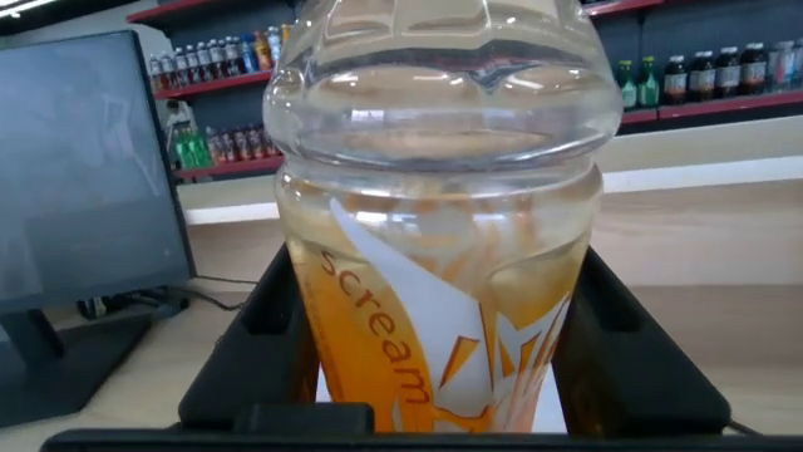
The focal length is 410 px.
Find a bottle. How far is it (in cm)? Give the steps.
Position in the image: (648, 83)
Edges: (649, 57), (649, 107)
Apparent size = 107 − 57 = 50 px
Physical size ≈ 18.1 cm
Distance = focal length × physical size / apparent size = 410 × 18.1 / 50 = 148.4 cm
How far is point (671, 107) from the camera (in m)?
1.455
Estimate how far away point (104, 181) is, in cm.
40.5
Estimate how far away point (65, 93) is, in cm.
39.1
